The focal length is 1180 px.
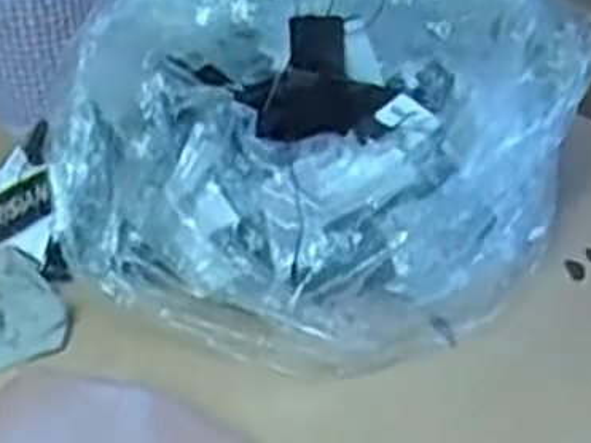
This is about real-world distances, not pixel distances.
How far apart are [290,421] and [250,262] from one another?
0.080 meters

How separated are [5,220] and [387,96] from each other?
0.717ft

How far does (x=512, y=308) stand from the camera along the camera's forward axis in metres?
0.592

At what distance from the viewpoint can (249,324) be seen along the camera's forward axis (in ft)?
1.790

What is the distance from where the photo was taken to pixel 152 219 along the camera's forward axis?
1.880 ft

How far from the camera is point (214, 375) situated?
0.566 meters

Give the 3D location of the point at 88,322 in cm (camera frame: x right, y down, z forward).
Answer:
(-10.4, 5.1, 58.8)

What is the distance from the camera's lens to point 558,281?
62.2 centimetres

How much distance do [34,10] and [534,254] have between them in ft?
1.038

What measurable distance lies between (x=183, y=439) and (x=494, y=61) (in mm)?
268

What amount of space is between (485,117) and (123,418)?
238 millimetres

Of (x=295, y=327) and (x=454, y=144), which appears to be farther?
(x=454, y=144)

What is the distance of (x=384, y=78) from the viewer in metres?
0.660

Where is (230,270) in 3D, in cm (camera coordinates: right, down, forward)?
(-3.1, 2.3, 55.2)

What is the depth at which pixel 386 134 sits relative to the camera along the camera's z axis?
24.68 inches

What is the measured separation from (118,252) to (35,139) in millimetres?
93

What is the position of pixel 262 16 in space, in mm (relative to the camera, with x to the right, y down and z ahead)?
(-18, -109, 641)

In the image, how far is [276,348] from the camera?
0.549 meters

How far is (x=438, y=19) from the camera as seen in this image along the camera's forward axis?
0.634 meters
